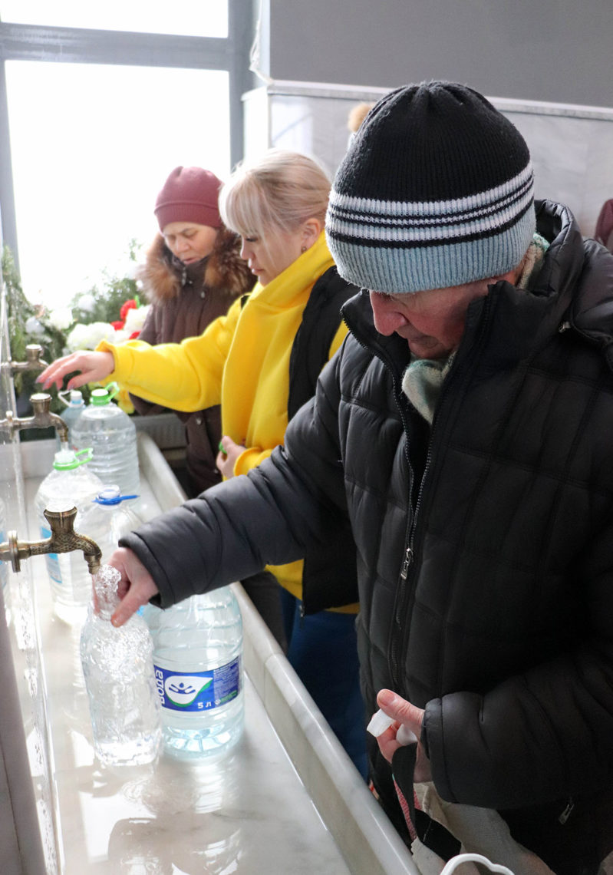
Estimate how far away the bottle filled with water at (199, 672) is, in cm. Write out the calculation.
Edge pixels: (189, 599), (214, 754)
Real size ≈ 23.3 cm
Apparent size = √((214 - 189)² + (754 - 599)²) = 157 px
Focal length ≈ 750 px
Depth = focal length × real size / apparent size = 750 × 23.3 / 157 = 111.3 cm
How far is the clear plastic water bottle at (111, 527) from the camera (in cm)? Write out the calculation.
Edge pixels: (137, 496), (95, 542)
Real size ≈ 13.2 cm
Apparent size = √((137 - 95)² + (542 - 496)²) = 62 px
Depth = focal length × real size / apparent size = 750 × 13.2 / 62 = 159.7 cm
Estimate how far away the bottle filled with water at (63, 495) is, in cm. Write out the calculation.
Edge pixels: (86, 449), (65, 622)
Real size ≈ 33.8 cm
Apparent size = √((86 - 65)² + (622 - 449)²) = 174 px
Depth = focal length × real size / apparent size = 750 × 33.8 / 174 = 145.7 cm
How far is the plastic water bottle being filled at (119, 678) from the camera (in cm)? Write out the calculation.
Edge pixels: (105, 565), (131, 765)
Real size ≈ 31.1 cm
Apparent size = √((131 - 105)² + (765 - 565)²) = 202 px
Depth = focal length × real size / apparent size = 750 × 31.1 / 202 = 115.5 cm
